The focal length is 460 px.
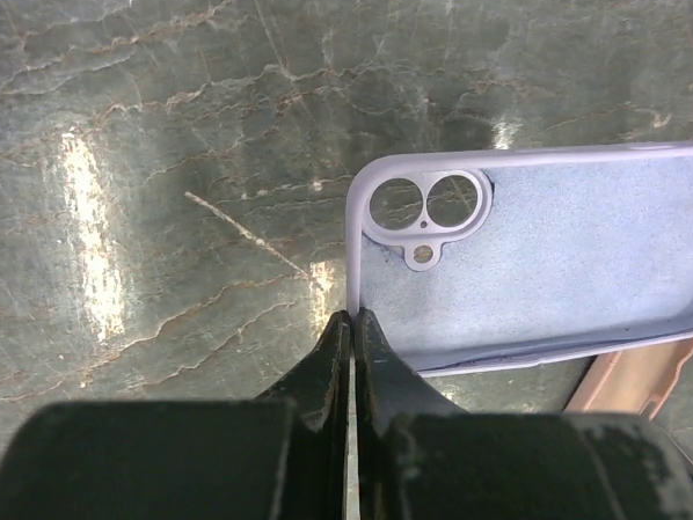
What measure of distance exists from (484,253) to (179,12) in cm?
13.1

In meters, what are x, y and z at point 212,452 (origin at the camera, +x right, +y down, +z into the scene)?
(-0.009, 0.013, 0.032)

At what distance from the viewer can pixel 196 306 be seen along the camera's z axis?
0.611 feet

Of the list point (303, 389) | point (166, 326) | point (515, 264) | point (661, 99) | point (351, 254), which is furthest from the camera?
point (661, 99)

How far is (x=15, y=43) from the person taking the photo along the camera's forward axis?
0.140 m

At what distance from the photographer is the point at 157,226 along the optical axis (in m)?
0.171

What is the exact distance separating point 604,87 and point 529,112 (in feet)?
0.150

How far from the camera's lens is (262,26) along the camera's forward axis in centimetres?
16.1

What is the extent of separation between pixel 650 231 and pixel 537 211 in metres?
0.054

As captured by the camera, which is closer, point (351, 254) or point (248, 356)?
point (351, 254)

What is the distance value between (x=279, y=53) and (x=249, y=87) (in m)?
0.016

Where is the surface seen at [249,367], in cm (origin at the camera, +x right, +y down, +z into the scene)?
(-4.3, 4.8, 20.4)

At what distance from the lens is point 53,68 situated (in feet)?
0.477

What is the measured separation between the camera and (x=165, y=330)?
0.185m

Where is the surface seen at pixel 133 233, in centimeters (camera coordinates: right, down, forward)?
(-7.9, -1.0, 16.9)

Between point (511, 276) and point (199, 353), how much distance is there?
13.0cm

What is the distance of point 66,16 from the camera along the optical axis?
0.467ft

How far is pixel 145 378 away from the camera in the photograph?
0.189 m

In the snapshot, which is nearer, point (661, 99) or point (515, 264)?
point (515, 264)

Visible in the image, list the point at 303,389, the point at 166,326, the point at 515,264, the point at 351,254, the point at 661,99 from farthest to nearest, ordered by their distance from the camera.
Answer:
the point at 661,99
the point at 166,326
the point at 515,264
the point at 351,254
the point at 303,389

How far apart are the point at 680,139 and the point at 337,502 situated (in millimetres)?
284

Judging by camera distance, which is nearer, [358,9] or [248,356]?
[358,9]

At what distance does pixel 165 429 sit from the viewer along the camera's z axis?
0.033 metres
